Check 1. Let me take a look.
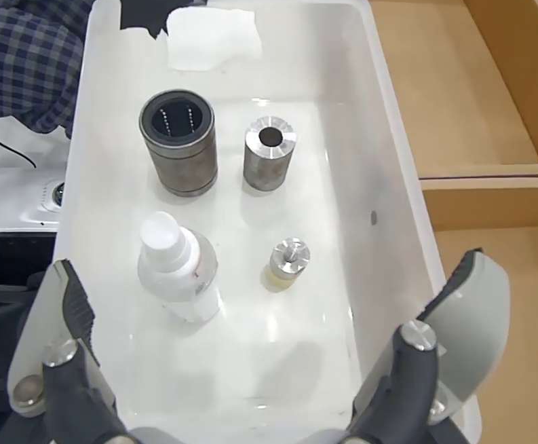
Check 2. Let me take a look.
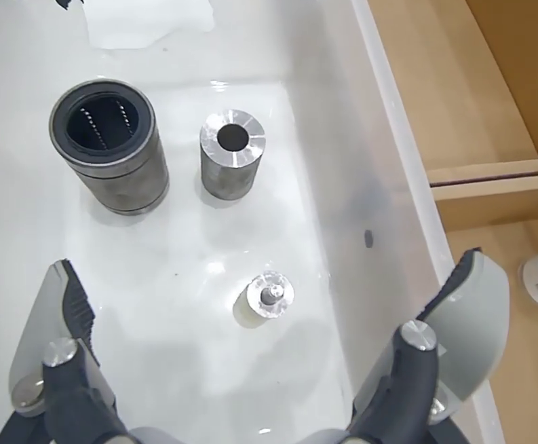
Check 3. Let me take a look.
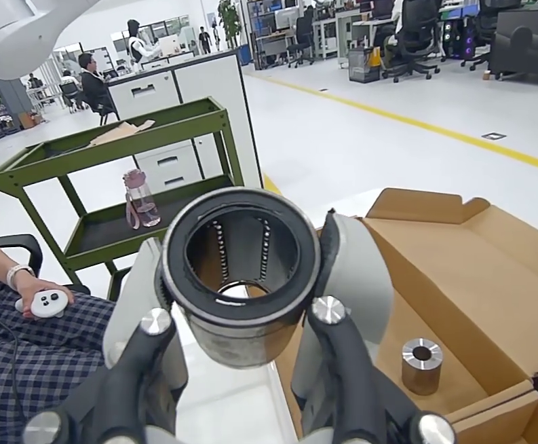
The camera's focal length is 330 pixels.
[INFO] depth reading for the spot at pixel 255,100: 482.9 centimeters
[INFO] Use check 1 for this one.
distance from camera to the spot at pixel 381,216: 21.3 centimeters
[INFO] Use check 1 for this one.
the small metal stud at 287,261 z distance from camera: 21.7 centimeters
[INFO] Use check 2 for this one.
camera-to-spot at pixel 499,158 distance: 27.9 centimeters
